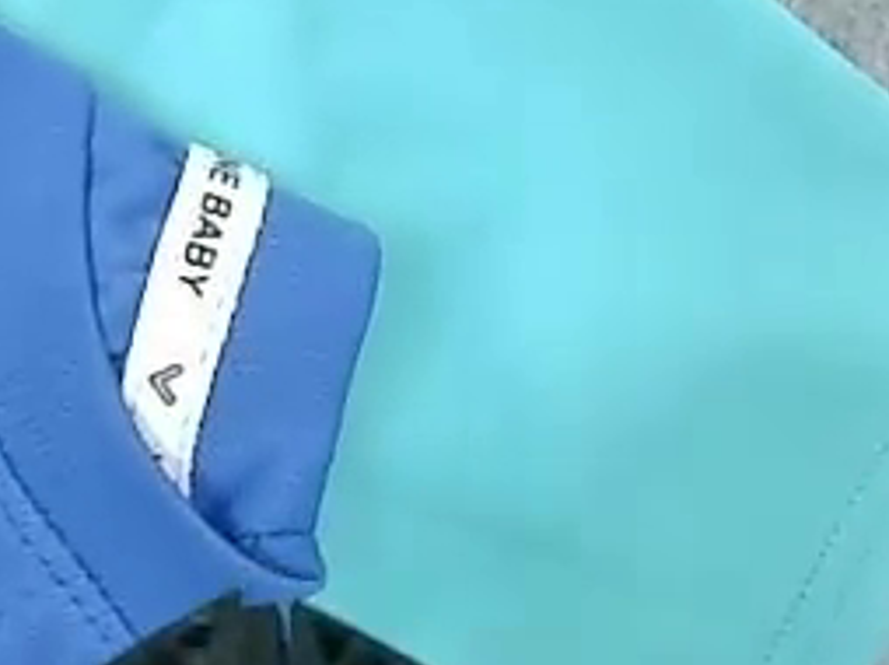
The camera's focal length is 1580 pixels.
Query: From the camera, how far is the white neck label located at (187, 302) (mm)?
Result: Somewhere near 187 mm.
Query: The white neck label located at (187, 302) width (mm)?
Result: 11 mm, roughly.
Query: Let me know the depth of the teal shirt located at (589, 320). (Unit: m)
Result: Depth: 0.237 m.
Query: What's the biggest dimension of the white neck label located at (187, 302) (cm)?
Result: Somewhere around 3.7 cm.
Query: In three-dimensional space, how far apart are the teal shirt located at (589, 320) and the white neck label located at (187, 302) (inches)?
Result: It comes to 2.9 in.
